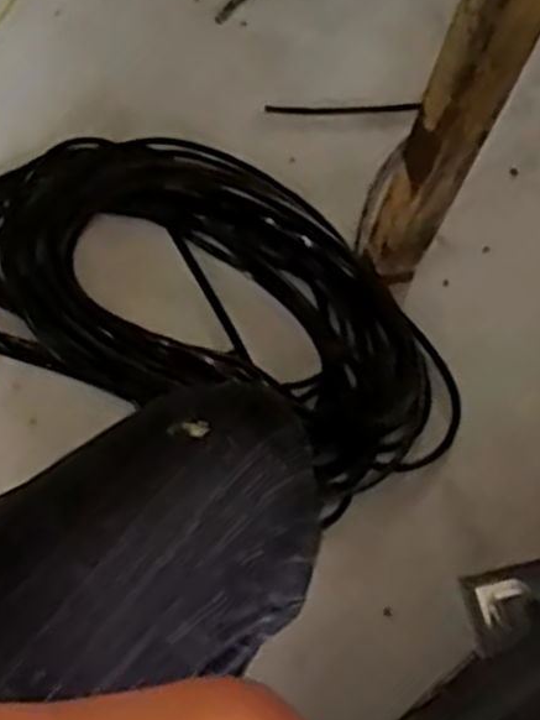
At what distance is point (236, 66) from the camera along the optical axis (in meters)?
1.196

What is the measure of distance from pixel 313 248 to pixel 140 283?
199 mm

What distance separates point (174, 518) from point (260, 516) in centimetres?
5.5

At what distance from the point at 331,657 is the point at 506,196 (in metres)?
0.569

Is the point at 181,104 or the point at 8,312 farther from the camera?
the point at 181,104

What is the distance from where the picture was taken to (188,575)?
0.503 meters

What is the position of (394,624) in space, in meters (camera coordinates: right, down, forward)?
(0.121, 0.257, 0.946)

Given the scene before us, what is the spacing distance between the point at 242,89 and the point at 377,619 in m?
0.668

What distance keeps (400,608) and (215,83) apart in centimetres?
67.3

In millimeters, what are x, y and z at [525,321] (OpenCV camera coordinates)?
(287, -45, 1086)

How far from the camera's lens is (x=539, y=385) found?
3.458 feet

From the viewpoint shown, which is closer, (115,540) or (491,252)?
(115,540)

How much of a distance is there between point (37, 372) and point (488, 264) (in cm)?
52.6

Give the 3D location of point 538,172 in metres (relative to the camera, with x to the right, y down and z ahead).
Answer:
(0.323, -0.227, 1.158)

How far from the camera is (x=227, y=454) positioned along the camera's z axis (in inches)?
20.45

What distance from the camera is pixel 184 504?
19.69 inches

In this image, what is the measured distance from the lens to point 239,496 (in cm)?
51.9

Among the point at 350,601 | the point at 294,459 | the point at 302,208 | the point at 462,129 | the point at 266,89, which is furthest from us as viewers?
the point at 266,89

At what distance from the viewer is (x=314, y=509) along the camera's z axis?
564mm

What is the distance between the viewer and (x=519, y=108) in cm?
117.9

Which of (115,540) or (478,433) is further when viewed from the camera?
(478,433)

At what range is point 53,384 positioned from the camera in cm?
99.3

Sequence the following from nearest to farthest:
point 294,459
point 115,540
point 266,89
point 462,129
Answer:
point 115,540, point 294,459, point 462,129, point 266,89
